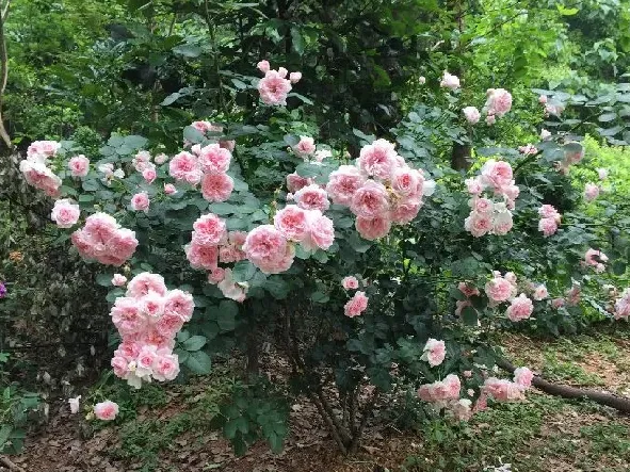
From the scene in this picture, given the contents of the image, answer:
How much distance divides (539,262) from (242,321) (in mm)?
1125

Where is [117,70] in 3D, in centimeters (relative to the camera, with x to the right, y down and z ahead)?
(-91, -77, 280)

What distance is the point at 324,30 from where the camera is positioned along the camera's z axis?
8.11 ft

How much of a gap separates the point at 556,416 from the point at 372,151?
2429 mm

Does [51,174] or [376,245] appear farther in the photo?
[376,245]

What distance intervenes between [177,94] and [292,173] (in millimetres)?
495

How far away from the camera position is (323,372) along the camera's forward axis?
8.20 feet

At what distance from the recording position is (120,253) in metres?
1.64

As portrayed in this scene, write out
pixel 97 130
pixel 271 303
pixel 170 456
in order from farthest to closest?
pixel 97 130 > pixel 170 456 > pixel 271 303

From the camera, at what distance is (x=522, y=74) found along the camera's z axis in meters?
3.38

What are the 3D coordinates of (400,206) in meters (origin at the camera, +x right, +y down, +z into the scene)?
(0.22, -0.08, 1.57)

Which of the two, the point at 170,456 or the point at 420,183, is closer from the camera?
the point at 420,183

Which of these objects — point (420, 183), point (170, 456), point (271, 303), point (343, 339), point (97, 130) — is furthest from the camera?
point (97, 130)

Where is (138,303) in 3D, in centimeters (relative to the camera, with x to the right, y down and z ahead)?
(-41, 16, 141)

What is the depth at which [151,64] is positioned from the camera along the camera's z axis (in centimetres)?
221

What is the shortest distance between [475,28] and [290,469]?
9.46 ft

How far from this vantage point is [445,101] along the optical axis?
3.06 metres

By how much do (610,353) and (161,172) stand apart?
3781mm

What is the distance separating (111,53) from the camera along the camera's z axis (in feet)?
9.30

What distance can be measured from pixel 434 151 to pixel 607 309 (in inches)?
56.4

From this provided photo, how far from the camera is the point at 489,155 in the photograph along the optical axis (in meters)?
2.20

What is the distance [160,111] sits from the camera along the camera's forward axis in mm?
2662

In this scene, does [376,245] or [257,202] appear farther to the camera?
[376,245]
